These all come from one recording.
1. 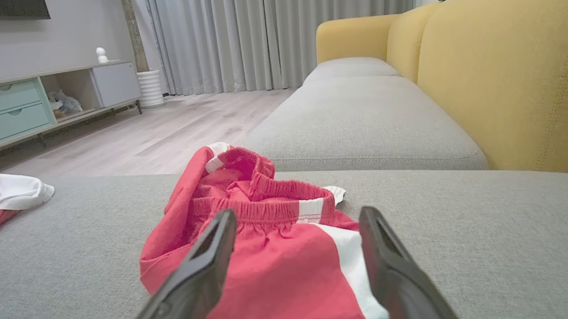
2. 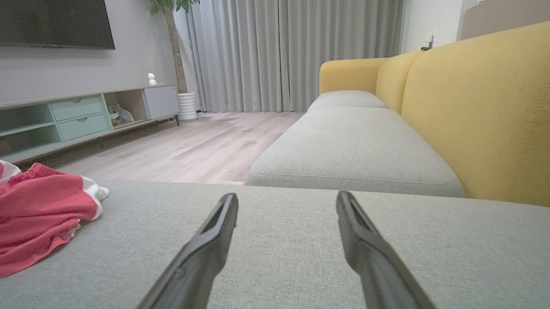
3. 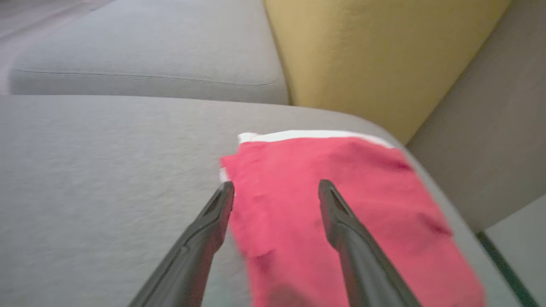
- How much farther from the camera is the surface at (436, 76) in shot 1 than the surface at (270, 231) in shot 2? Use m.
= 0.83
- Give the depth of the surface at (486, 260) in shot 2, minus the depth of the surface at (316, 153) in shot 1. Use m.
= -0.40
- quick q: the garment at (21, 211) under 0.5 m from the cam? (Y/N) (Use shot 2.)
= Y
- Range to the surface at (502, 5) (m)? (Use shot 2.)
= 1.06
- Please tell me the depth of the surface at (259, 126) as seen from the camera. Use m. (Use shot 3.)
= 0.27
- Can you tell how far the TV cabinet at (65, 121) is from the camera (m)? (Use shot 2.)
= 1.87
